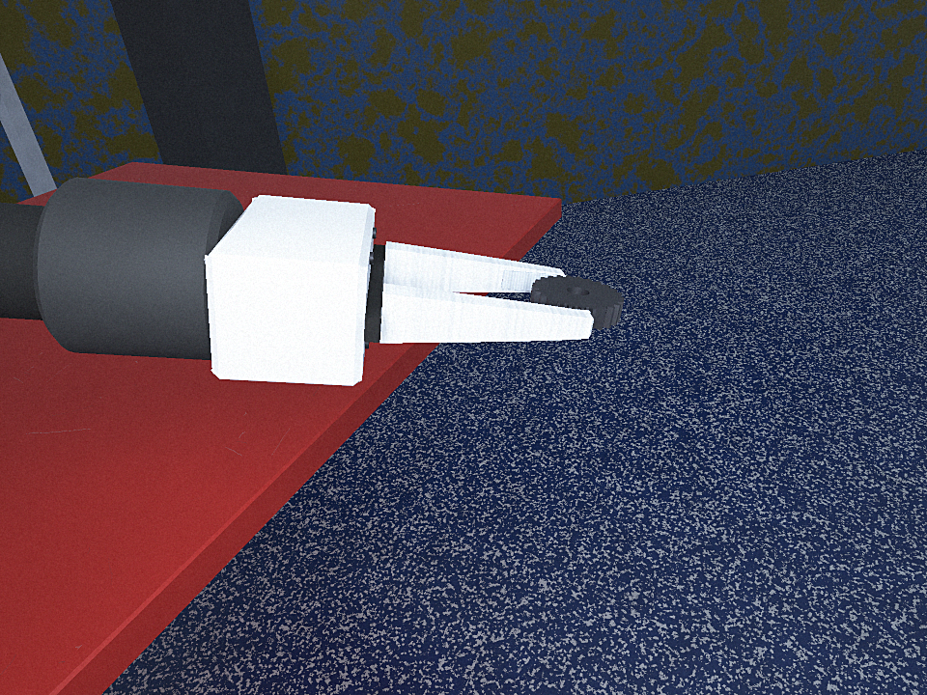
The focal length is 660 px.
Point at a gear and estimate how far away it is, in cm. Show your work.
Location: (579, 297)
Edge pixels: (535, 280), (620, 314)
Span in the image = √((620 - 535)² + (314 - 280)²) = 92 px
Real span ≈ 4.1 cm
Depth = focal length × real span / span in the image = 660 × 4.1 / 92 = 29.4 cm
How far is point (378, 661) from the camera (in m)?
1.151
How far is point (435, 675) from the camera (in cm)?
112.1
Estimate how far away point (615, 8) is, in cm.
261.2
